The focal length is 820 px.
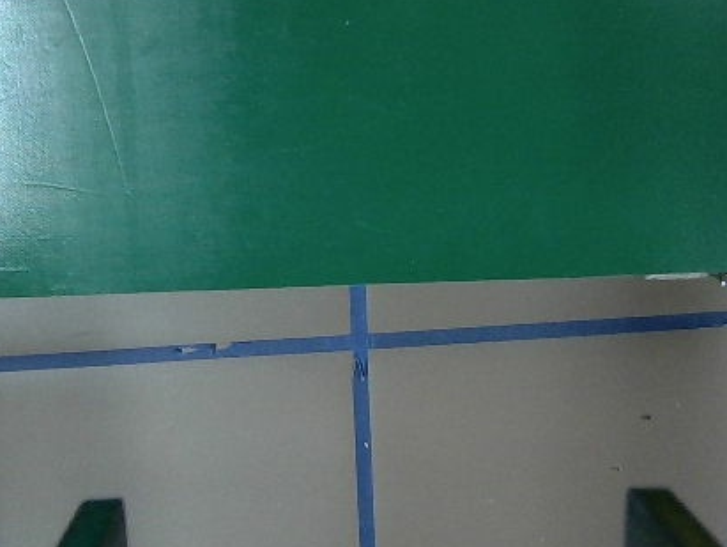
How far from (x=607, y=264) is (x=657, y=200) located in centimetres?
4.0

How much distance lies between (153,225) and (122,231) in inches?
0.61

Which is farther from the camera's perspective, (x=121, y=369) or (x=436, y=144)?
(x=121, y=369)

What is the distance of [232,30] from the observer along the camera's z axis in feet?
1.254

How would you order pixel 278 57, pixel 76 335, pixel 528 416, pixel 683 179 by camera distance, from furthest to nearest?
1. pixel 528 416
2. pixel 76 335
3. pixel 683 179
4. pixel 278 57

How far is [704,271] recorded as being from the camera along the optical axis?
1.409ft

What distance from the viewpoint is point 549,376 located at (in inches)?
20.57

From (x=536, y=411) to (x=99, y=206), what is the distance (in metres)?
0.295

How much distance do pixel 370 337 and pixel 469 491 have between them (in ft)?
0.405

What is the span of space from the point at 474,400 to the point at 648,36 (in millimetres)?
241

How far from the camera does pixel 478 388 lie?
0.522 metres

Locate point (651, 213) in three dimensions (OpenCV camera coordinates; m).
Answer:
(0.143, -0.030, 0.420)

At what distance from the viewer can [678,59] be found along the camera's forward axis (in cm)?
40.0

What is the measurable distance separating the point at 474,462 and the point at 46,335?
278 millimetres

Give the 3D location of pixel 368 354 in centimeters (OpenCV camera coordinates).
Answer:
(0.3, 5.0, 51.0)

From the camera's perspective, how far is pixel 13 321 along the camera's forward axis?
19.27 inches

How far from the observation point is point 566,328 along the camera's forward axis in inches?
20.22

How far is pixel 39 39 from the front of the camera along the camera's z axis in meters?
0.378

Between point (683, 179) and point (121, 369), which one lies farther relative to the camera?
point (121, 369)

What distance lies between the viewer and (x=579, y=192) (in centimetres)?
41.5

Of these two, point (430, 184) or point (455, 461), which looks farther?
point (455, 461)

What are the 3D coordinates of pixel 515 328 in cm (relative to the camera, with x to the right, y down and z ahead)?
(9.2, 3.3, 51.1)

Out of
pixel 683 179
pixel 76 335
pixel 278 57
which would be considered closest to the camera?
pixel 278 57
